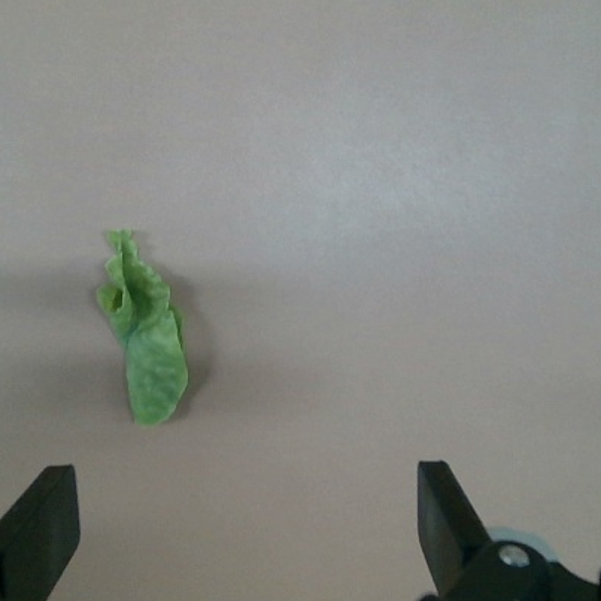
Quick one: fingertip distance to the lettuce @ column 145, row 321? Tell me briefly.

29.6 cm.

